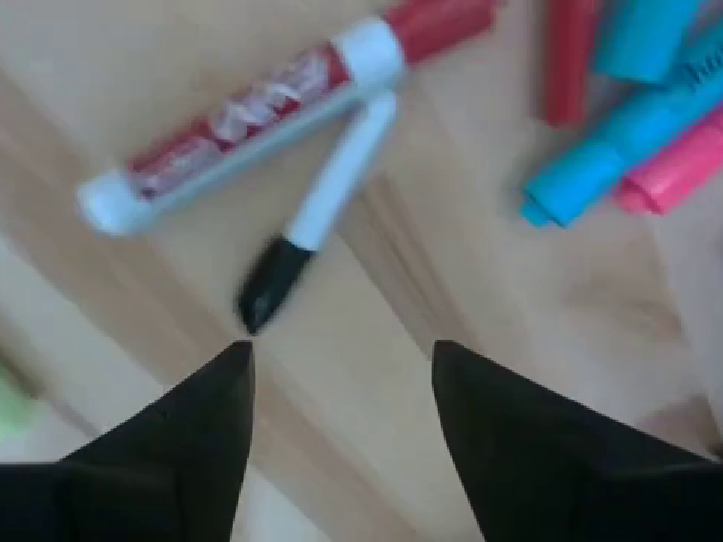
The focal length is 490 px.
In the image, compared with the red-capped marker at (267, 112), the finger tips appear lower.
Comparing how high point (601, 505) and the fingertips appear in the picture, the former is lower.
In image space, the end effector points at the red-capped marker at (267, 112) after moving up.
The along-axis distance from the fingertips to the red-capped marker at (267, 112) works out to 3.4 cm.
